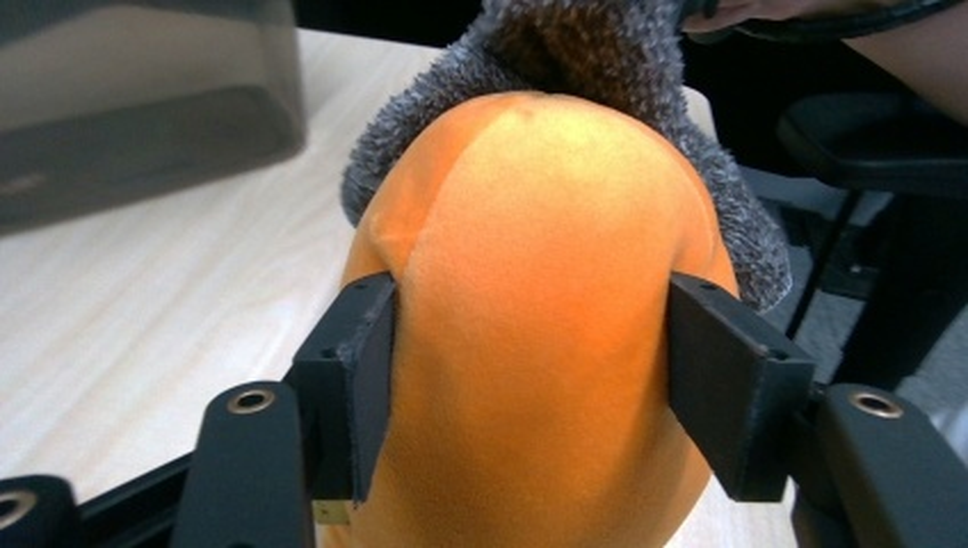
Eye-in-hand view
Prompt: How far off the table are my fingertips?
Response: approximately 103 millimeters

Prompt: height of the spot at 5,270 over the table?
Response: approximately 0 millimeters

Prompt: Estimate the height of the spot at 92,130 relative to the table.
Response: approximately 50 millimeters

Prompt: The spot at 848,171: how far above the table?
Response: approximately 32 millimeters

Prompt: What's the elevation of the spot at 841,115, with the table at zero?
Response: approximately 42 millimeters

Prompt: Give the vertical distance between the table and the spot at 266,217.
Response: approximately 0 millimeters

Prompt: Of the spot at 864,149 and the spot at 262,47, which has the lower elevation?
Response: the spot at 864,149

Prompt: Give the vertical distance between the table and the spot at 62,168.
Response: approximately 33 millimeters

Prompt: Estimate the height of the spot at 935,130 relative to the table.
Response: approximately 46 millimeters

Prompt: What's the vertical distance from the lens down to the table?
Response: approximately 190 millimeters

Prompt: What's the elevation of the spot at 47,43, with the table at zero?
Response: approximately 93 millimeters

